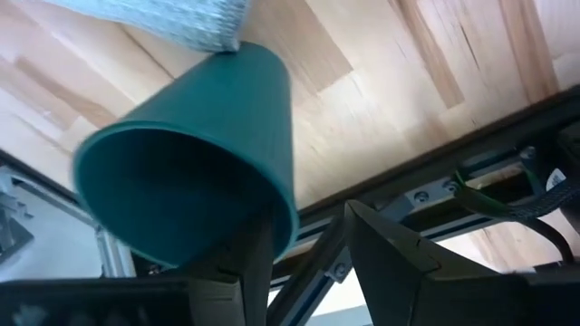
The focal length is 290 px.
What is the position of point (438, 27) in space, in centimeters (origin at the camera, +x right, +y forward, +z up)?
(7.9, 15.5, 7.1)

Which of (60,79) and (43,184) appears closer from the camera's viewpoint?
(60,79)

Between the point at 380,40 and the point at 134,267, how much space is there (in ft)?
0.967

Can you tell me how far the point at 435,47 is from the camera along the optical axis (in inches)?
6.35

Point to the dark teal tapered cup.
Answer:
(195, 163)

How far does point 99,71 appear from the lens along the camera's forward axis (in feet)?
0.640

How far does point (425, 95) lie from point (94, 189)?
177 millimetres

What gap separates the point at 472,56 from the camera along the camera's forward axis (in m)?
0.162

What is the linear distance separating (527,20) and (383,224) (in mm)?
143

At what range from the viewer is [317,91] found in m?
0.186

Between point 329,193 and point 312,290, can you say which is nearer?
point 312,290

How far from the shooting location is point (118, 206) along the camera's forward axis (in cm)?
11.3

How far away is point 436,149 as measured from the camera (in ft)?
0.664

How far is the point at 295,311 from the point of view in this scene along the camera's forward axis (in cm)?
20.1

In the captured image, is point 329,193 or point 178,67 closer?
point 178,67

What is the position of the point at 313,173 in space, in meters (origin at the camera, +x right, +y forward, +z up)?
(0.019, 0.232, -0.009)

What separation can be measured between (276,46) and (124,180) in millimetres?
109

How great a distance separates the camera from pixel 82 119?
8.77 inches
